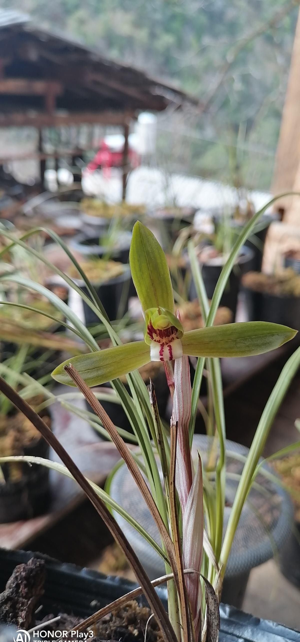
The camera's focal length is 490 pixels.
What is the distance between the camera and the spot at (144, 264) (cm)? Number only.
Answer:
13.6
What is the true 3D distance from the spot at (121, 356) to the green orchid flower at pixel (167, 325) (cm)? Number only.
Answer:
1.5
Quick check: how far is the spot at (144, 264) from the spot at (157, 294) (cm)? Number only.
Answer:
0.9
